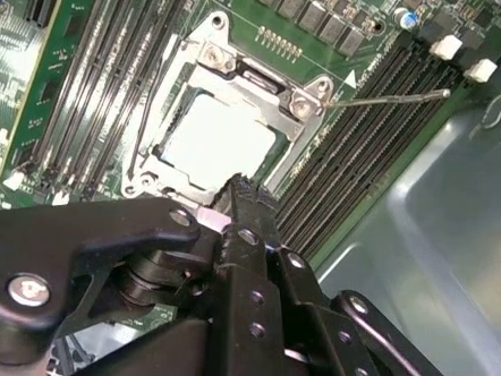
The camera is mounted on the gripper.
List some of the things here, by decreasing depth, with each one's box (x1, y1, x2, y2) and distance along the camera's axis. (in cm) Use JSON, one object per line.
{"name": "black memory slot", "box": [278, 42, 462, 257], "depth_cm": 22.2}
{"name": "white connector", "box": [465, 59, 498, 84], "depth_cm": 18.5}
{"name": "cylindrical capacitor", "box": [393, 8, 418, 31], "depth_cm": 18.4}
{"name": "white connector", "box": [430, 35, 462, 61], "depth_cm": 18.1}

